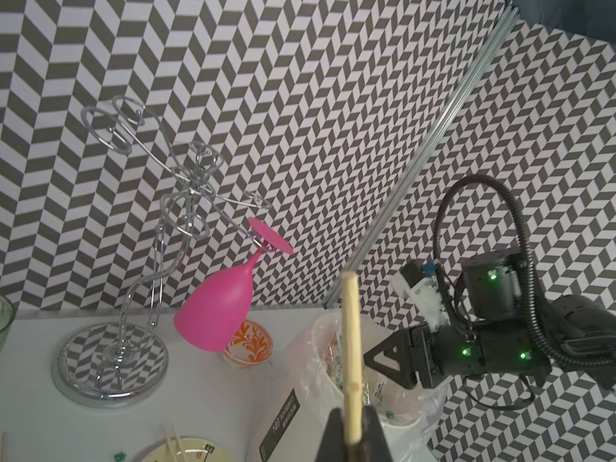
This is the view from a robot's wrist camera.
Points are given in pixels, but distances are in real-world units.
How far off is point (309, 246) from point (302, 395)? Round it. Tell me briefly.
The estimated distance from point (309, 246) to point (302, 395) is 45 cm.

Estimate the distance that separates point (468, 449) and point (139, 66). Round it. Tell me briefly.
Point (468, 449) and point (139, 66) are 93 cm apart.

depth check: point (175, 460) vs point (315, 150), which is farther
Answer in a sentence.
Between point (175, 460) and point (315, 150), the greater distance from the camera belongs to point (315, 150).

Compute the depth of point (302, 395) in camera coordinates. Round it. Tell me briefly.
Point (302, 395) is at a depth of 36 cm.

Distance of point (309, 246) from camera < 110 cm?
yes

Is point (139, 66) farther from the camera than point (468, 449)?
no

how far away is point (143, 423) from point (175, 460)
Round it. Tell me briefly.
The distance from point (175, 460) to point (143, 423) is 8 cm.

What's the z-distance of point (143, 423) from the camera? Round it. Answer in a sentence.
The distance from the camera to point (143, 423) comes out to 46 cm.

